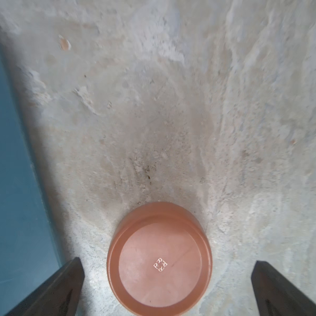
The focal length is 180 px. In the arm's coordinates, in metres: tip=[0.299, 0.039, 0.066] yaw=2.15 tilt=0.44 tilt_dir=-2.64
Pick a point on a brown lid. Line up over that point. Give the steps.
Brown lid: pixel (160, 263)
Going straight down, the gripper lands at: (165, 235)
Gap right in the picture ~ -0.005 m
Gap up in the picture ~ -0.020 m
Picture right, in the arm's axes = (cos(yaw), sin(yaw)) = (cos(2.15), sin(2.15)) = (-0.547, 0.837)
Picture up, in the arm's axes = (-sin(yaw), cos(yaw)) = (-0.837, -0.547)
Move = gap right * picture right + gap up * picture up = -0.005 * (-0.547, 0.837) + (-0.020) * (-0.837, -0.547) = (0.019, 0.007) m
New position = tip + move = (0.299, 0.039) + (0.019, 0.007) = (0.318, 0.046) m
Length of the move = sqrt(0.019**2 + 0.007**2) = 0.02025 m
Already lined up (within 0.02 m)? 0.02025 >= 0.02, so no
